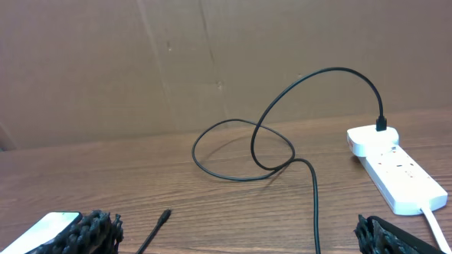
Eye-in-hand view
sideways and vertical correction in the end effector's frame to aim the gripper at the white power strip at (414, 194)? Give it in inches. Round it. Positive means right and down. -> 8, 5
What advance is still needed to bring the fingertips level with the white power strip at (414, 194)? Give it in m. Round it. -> 0.17
